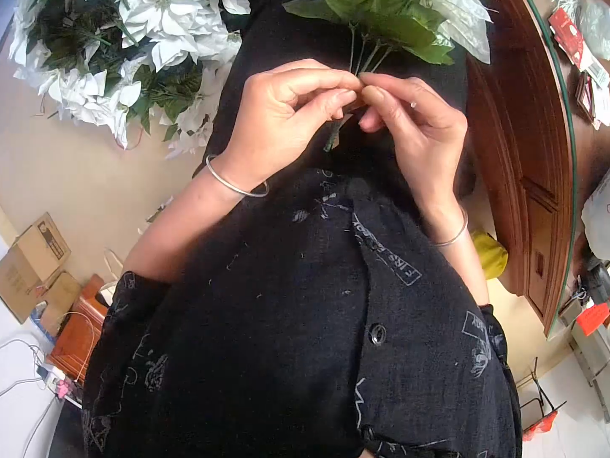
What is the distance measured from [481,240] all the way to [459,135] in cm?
51.9

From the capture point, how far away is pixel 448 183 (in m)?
0.20

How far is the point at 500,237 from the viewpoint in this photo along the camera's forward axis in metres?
0.58

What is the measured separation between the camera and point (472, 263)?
254mm

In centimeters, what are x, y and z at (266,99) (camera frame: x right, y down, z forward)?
(-2.7, -9.2, 16.6)

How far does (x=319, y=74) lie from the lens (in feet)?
0.56

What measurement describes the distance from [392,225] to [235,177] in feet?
0.45

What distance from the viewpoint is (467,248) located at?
0.808 feet

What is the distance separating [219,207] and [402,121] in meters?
0.17

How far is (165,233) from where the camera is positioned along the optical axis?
0.746 feet

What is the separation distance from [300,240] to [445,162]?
13.4cm

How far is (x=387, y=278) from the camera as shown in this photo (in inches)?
6.12

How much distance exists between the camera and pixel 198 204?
218mm

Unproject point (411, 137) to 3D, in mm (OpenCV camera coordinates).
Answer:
(85, -74, 187)

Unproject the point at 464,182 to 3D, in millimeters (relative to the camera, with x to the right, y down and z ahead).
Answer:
(479, -144, 665)

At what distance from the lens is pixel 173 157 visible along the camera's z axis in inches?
25.60
